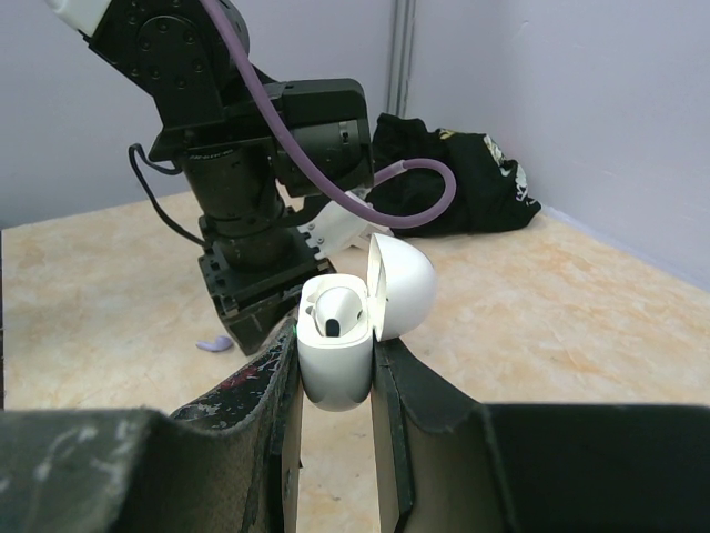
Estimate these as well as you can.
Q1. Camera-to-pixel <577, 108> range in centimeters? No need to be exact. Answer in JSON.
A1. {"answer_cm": 61}

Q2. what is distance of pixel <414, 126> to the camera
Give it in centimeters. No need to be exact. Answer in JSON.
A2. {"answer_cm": 74}

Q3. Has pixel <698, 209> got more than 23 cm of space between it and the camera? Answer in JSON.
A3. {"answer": true}

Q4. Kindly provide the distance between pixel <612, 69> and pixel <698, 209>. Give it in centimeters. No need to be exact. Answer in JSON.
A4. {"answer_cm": 21}

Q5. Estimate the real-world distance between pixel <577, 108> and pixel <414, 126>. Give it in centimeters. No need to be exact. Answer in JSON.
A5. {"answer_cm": 25}

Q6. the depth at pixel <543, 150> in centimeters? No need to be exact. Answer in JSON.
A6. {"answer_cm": 68}

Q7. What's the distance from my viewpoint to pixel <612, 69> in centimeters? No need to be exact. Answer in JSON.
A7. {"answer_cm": 56}

